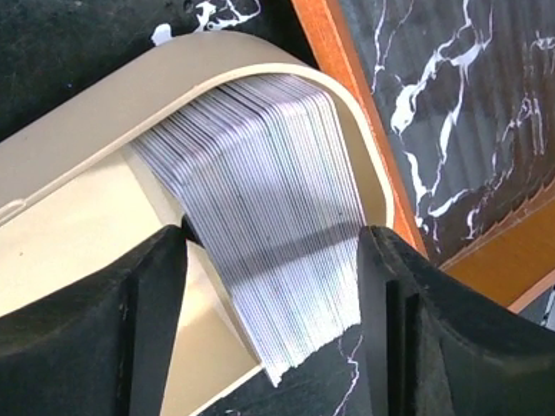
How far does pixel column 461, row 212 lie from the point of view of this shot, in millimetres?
272 mm.

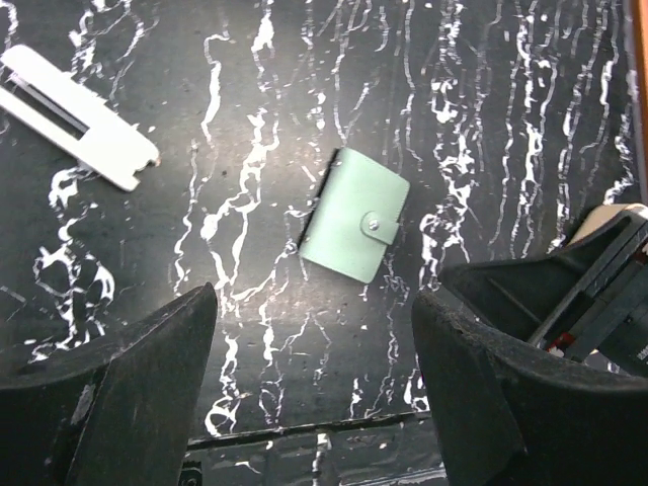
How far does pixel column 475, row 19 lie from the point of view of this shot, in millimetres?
397 mm.

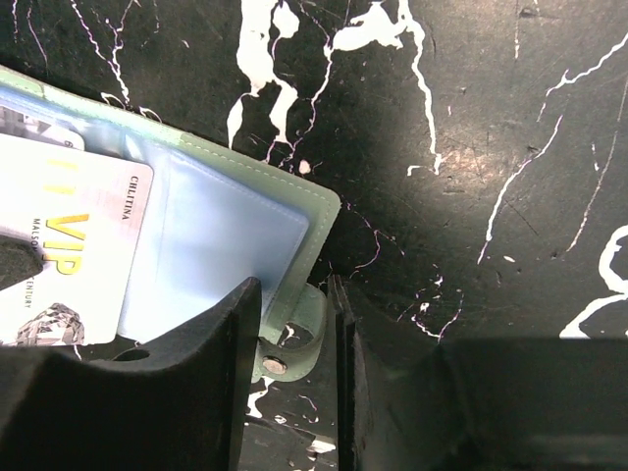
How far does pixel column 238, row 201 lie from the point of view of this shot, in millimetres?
133 mm.

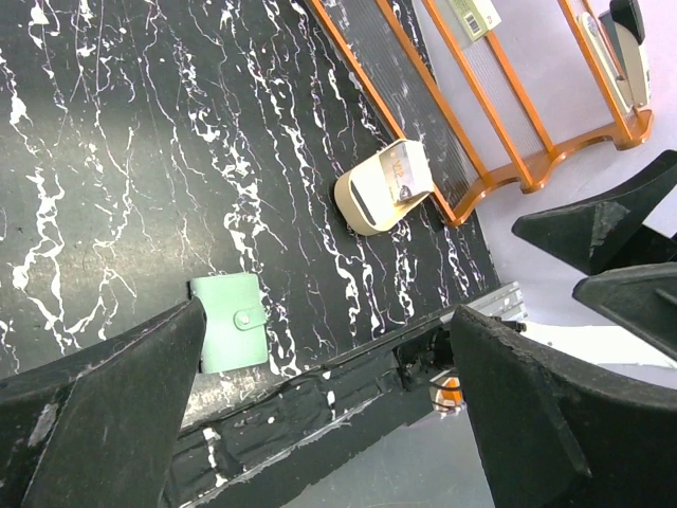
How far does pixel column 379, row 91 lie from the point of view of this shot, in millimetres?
721 mm.

